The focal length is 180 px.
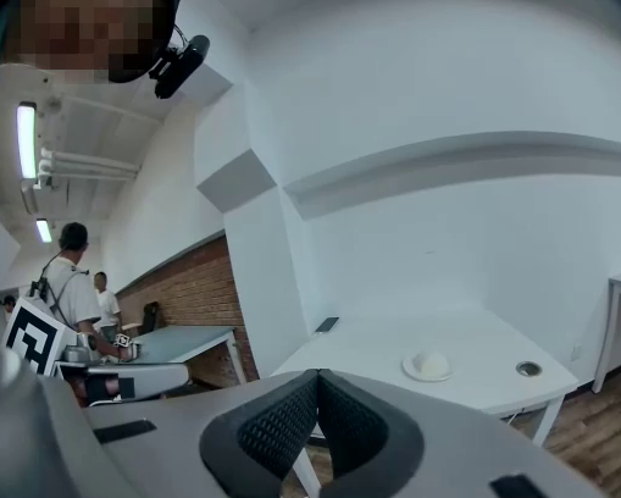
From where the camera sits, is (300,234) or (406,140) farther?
(300,234)

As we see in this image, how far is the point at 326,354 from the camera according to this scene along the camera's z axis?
1.882 feet

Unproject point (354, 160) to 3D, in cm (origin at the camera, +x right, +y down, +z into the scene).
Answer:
(17.8, -37.4, 73.4)

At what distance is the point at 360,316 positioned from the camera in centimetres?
87.1

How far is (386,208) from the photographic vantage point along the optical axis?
0.823m

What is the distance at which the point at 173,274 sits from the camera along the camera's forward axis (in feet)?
5.257

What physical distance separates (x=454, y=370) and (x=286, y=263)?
0.725 m

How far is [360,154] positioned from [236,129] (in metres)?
0.561

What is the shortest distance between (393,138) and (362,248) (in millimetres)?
500

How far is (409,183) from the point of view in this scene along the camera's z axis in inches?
30.55

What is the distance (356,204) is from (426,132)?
43.8 cm

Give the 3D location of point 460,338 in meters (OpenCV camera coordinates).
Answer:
(0.486, 0.276, 0.441)

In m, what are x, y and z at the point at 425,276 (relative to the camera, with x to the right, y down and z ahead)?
(0.522, 0.114, 0.742)

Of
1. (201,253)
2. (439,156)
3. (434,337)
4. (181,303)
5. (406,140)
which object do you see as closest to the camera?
(434,337)

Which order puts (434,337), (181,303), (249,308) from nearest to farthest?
(434,337), (249,308), (181,303)

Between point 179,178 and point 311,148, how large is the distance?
3.838 feet

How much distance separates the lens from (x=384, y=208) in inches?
32.51

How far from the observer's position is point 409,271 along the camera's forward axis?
0.775 metres

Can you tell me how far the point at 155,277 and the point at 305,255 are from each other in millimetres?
2044

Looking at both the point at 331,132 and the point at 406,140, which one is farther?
the point at 331,132

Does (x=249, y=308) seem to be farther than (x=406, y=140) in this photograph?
Yes

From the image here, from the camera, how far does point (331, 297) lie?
933mm

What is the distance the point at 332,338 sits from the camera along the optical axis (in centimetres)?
70.1
